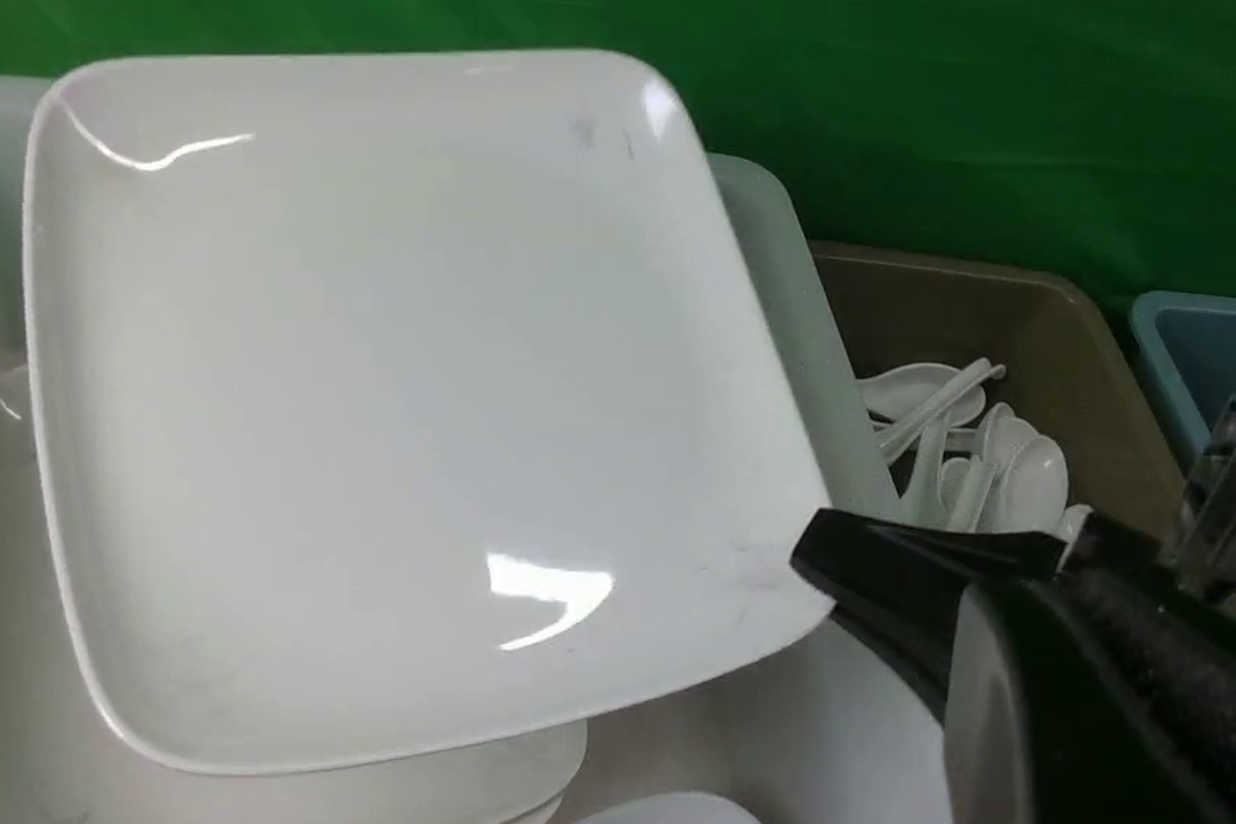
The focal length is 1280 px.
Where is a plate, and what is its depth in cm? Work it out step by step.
Position in the image: (434, 482)
Endpoints: (38, 438), (772, 344)
Size in the image = sqrt((772 - 38)**2 + (438 - 344)**2) = 740 px
Physical size ~ 23.3 cm
Distance = focal length * physical size / size in the image = 1280 * 23.3 / 740 = 40.3 cm
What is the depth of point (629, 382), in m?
0.438
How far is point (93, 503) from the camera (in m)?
0.376
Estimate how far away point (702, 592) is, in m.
0.405
